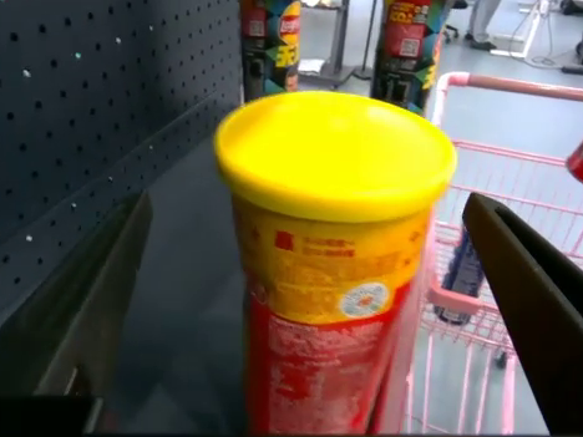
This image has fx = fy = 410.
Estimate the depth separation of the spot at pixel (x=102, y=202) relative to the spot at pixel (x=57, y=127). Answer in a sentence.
Along the viewing axis, the spot at pixel (x=102, y=202) lies beyond the spot at pixel (x=57, y=127) by 6.3 centimeters.
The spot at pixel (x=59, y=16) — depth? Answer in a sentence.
Looking through the camera, the spot at pixel (x=59, y=16) is about 35.3 centimeters away.
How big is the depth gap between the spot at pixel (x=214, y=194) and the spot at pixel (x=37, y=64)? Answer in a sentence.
The depth offset of the spot at pixel (x=214, y=194) relative to the spot at pixel (x=37, y=64) is 14.7 centimeters.
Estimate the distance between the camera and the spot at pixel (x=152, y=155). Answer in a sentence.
Judging by eye, the spot at pixel (x=152, y=155) is 50.2 centimeters from the camera.
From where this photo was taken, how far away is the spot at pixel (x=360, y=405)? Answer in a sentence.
From where the picture was taken, the spot at pixel (x=360, y=405) is about 18.2 centimeters away.
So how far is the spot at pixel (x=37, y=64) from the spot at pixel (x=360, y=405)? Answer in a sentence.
The spot at pixel (x=37, y=64) and the spot at pixel (x=360, y=405) sit about 36.1 centimeters from each other.
